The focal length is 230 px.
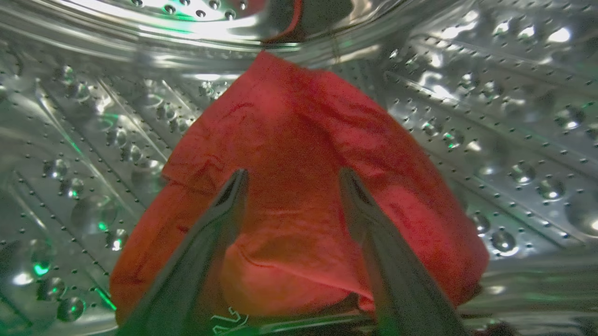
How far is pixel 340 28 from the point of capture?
235mm

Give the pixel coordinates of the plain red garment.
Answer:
[304,195]

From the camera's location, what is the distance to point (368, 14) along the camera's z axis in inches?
9.00

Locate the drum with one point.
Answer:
[490,117]

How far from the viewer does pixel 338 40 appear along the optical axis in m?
0.240
